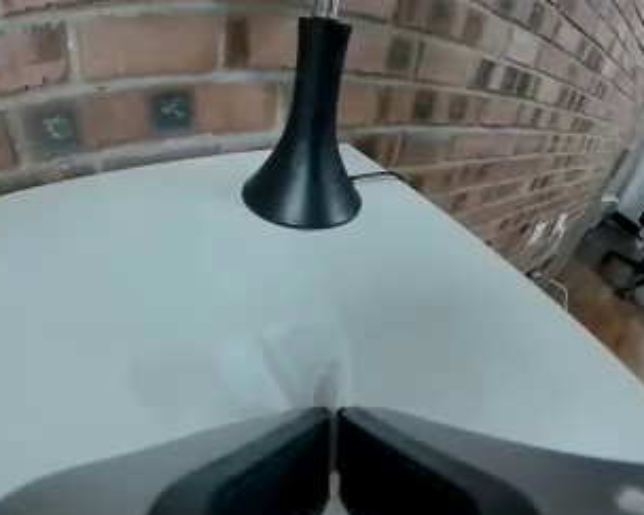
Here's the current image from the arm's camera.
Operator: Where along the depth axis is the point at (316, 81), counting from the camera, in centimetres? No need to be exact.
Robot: 20
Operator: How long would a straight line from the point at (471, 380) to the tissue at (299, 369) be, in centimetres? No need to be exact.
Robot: 9
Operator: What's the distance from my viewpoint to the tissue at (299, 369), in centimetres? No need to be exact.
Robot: 15
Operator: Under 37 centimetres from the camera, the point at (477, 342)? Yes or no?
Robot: yes
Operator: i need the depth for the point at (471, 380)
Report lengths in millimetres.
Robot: 154
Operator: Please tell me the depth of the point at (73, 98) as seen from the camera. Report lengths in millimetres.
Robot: 205
